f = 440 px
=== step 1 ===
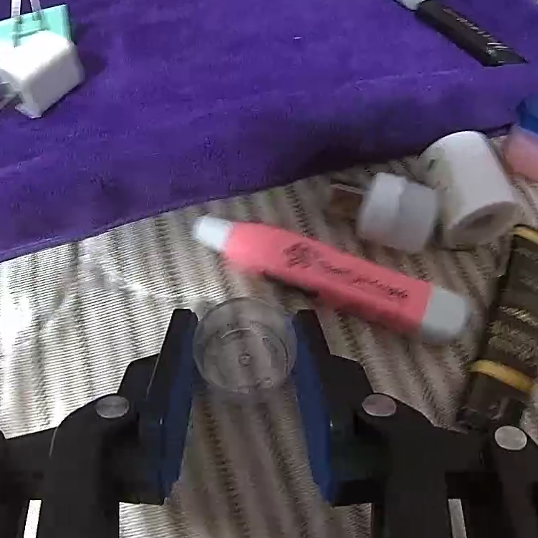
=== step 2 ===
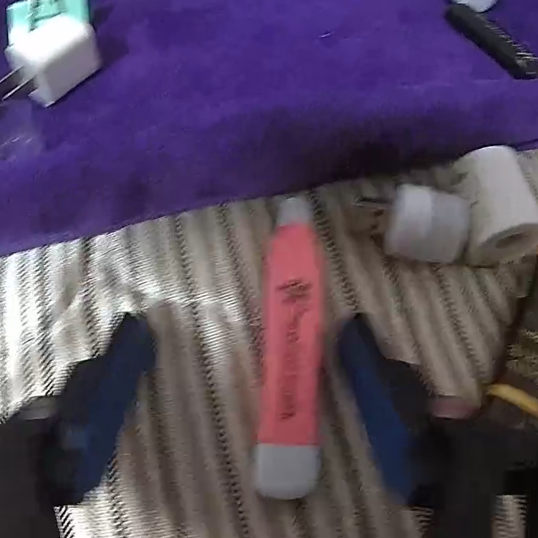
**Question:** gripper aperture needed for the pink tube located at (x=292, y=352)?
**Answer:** 1.7cm

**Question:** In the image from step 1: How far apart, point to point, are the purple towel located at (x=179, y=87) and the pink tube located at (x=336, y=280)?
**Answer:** 11.0cm

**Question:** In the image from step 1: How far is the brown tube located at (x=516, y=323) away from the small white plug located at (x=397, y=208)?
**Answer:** 5.5cm

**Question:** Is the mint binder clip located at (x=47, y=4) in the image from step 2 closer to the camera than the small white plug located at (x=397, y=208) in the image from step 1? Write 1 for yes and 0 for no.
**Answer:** 0

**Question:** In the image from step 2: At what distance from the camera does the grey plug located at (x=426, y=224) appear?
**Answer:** 12.1cm

